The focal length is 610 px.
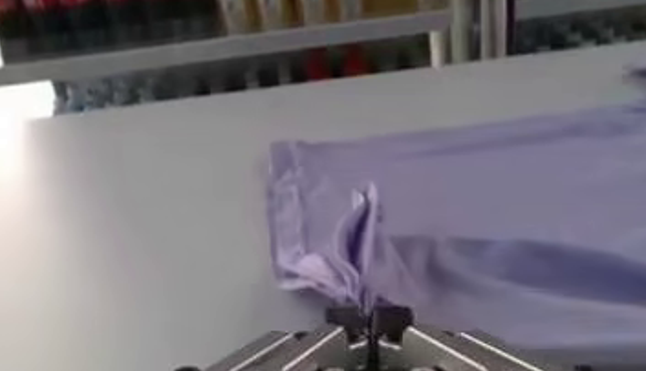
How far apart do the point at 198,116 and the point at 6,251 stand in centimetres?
22.6

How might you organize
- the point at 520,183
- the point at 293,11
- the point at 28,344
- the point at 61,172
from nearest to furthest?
the point at 28,344 < the point at 520,183 < the point at 61,172 < the point at 293,11

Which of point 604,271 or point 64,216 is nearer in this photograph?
point 604,271

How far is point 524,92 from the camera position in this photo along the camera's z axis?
21.66 inches

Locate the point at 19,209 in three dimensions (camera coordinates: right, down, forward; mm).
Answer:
(-233, 18, 465)

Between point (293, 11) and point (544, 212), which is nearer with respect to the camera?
point (544, 212)

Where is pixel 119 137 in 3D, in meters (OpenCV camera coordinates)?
(-0.189, -0.045, 0.563)

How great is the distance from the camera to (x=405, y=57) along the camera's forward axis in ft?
4.452

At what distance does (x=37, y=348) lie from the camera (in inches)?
12.88

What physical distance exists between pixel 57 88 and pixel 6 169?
102.7cm

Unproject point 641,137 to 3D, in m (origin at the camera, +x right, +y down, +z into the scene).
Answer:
(0.235, -0.035, 0.439)

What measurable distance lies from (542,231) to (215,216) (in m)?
0.217

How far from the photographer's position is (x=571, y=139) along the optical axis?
1.465 feet

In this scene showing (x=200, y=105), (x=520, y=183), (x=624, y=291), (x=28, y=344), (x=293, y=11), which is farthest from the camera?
(x=293, y=11)

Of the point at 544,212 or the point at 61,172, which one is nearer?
the point at 544,212

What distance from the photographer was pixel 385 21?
1.114 meters

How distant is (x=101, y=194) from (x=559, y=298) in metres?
0.343

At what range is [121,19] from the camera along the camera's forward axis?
111.9 cm

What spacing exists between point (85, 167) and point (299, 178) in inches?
8.08

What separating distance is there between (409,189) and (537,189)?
0.084 m

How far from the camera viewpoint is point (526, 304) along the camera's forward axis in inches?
11.05

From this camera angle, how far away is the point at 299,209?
15.54 inches

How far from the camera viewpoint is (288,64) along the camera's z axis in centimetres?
136.9
